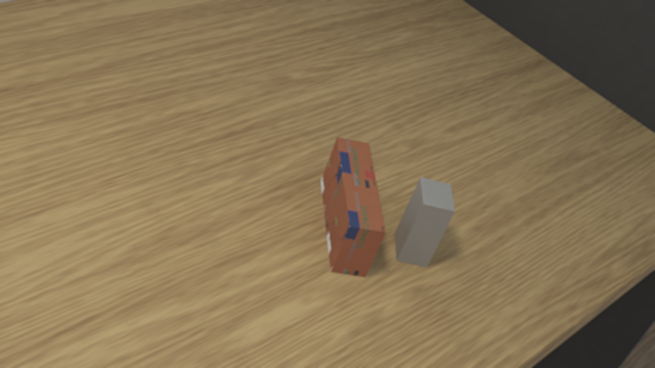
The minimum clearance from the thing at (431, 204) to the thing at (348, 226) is 3.9 cm.
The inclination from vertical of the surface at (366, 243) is 0 degrees.
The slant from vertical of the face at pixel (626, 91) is 0 degrees.
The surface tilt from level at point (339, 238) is 89 degrees.
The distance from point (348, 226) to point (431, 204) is 9.3 cm.
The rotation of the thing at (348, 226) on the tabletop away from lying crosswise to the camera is 85 degrees.
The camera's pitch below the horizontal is 37 degrees.
